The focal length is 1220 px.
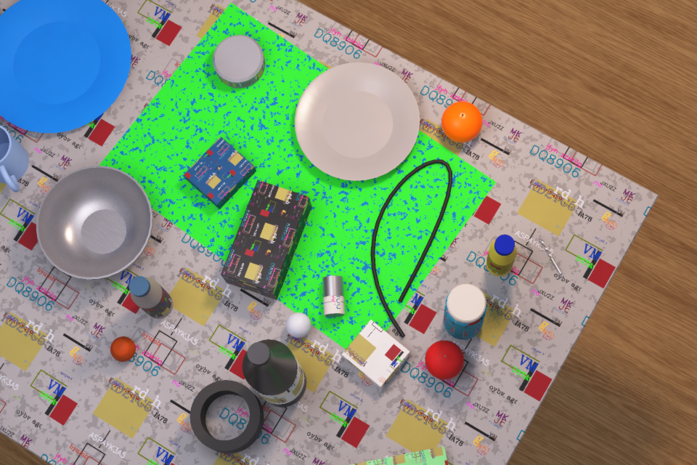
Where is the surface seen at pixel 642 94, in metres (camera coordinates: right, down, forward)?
(0.671, -0.315, 2.783)

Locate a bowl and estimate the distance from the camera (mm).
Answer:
(94, 222), 2002 mm

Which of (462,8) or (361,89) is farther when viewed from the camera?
(462,8)

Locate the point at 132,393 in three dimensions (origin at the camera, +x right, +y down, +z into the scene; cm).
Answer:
(-34.2, 25.4, 193.2)

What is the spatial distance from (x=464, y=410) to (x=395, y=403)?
0.107 meters

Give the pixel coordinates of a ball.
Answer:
(298, 325)

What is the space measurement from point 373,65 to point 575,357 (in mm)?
938

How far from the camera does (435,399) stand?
1.903m

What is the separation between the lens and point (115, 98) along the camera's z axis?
2.044 m

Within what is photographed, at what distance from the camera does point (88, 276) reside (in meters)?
1.941

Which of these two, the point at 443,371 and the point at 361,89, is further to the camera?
the point at 361,89

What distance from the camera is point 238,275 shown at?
190.5 centimetres

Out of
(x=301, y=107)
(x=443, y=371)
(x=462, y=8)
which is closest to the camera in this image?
(x=443, y=371)

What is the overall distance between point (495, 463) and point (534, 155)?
1.646 ft

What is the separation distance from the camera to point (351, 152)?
200.8 cm

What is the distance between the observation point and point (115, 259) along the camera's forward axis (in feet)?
6.501

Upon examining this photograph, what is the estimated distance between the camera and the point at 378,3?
2876 mm

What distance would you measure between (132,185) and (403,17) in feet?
3.600

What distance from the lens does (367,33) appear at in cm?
285.8
